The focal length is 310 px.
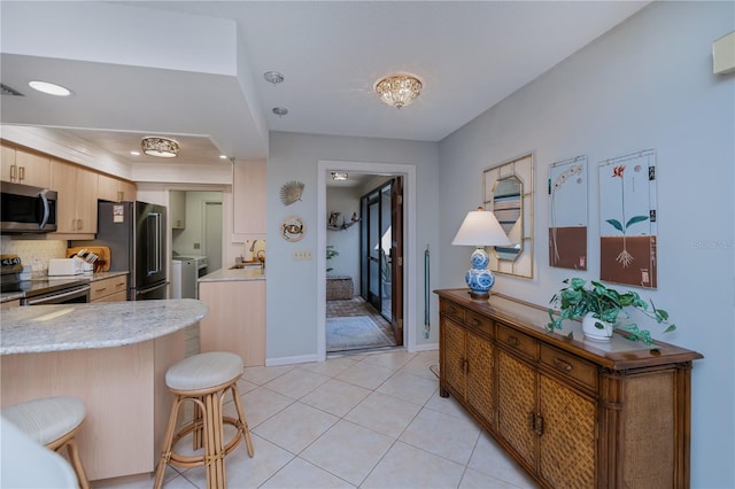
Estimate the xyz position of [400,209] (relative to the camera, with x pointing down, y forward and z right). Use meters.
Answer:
(-0.43, 3.81, 0.41)

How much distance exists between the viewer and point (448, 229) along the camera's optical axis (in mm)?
3463

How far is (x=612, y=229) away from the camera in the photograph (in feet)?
5.37

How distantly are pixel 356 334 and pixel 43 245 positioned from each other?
376 centimetres

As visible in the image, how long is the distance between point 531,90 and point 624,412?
207 centimetres

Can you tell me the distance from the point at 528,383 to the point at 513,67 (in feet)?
6.51

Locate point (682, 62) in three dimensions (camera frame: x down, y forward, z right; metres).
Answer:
(-0.80, 1.36, 1.39)

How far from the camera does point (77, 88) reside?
171cm

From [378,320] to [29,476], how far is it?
4.47 metres

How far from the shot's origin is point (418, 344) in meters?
3.69

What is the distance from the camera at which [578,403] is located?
1356 mm

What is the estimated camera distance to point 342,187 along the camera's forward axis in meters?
7.04

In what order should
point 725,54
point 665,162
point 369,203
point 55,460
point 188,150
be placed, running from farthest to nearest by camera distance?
point 369,203 → point 188,150 → point 665,162 → point 725,54 → point 55,460

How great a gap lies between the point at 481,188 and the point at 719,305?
5.95 ft

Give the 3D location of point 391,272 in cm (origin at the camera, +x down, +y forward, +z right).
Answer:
(40, 442, 34)

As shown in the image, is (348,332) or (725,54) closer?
(725,54)

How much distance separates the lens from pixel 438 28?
1675mm

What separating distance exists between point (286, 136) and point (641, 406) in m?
3.36

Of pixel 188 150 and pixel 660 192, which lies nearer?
pixel 660 192

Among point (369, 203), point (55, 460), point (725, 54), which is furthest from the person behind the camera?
point (369, 203)

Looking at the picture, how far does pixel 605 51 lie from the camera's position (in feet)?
5.56

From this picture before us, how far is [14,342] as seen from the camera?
4.15ft

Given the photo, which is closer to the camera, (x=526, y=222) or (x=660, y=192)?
(x=660, y=192)
